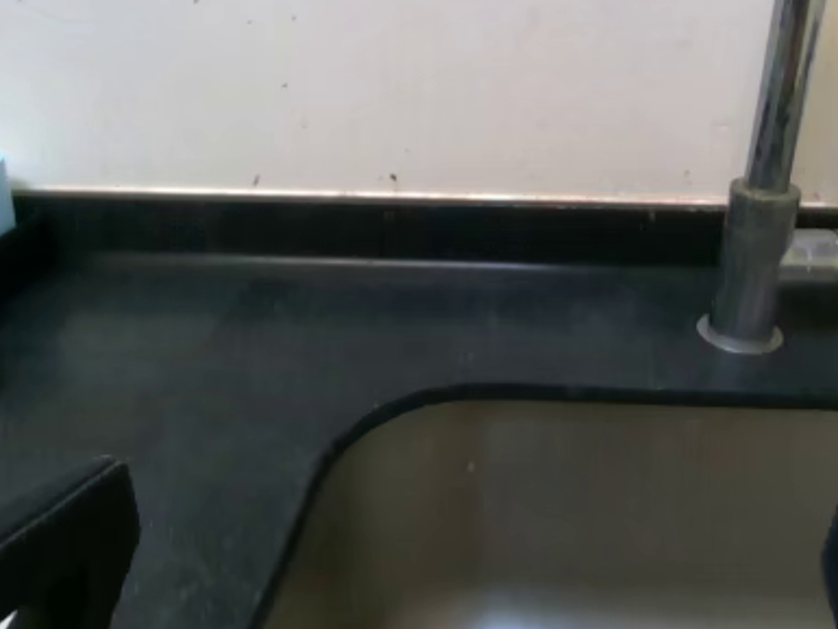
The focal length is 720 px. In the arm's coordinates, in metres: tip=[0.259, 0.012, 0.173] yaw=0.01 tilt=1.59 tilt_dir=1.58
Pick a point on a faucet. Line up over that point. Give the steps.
Faucet: at (771, 253)
Where the gripper would land: below the image
Error right in the image ≈ 0.163 m
Error up in the image ≈ 0.313 m
Image right, in the arm's axes = (cos(yaw), sin(yaw)) = (cos(0.01), sin(0.01)) = (1.000, 0.010)
Image up, in the arm's axes = (-sin(yaw), cos(yaw)) = (-0.010, 1.000)
Move = error right · image right + error up · image up = 0.163 · (1.000, 0.010) + 0.313 · (-0.010, 1.000) = (0.160, 0.315) m
New position = tip + move = (0.259, 0.012) + (0.160, 0.315) = (0.419, 0.327) m
Distance to move = √(0.160² + 0.315²) = 0.353 m
Lined up before the move (within 0.02 m)? 0.353 ≥ 0.02, so no
